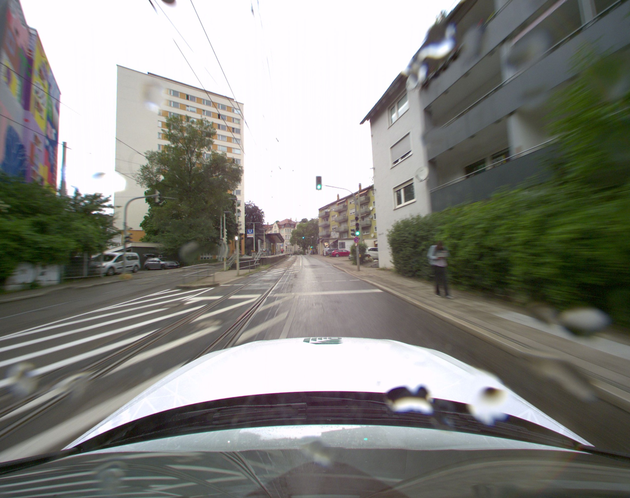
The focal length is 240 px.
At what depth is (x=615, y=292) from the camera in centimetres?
397

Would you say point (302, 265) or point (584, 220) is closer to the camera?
point (584, 220)

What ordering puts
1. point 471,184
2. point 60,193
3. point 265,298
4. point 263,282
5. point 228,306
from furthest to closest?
point 60,193, point 263,282, point 471,184, point 265,298, point 228,306

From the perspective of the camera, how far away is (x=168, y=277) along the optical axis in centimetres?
1599

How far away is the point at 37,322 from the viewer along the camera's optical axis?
5758 mm

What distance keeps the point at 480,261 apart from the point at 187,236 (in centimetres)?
3025

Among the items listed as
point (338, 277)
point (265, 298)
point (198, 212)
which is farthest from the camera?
point (198, 212)

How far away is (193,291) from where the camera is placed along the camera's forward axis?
9.59m

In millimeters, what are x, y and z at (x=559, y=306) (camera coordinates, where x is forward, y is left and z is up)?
(4882, -4971, -1202)

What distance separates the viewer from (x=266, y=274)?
50.8 feet

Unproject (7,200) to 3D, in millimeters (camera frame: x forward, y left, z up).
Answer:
(11958, 15832, 2331)

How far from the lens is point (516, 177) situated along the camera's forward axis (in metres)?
8.23

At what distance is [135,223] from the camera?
1891 inches

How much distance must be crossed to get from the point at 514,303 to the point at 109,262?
23.6 m

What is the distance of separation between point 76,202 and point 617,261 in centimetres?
2665

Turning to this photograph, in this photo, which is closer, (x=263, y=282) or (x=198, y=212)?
(x=263, y=282)

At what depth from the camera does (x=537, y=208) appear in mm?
4692

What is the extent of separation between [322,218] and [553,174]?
64688 millimetres

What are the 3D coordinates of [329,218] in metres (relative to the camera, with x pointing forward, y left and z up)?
(67.27, -2.85, 8.10)

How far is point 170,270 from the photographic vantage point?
23366mm

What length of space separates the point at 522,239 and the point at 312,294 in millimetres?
5788

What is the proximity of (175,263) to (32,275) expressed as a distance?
15.3 metres

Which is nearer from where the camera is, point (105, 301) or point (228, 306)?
point (228, 306)
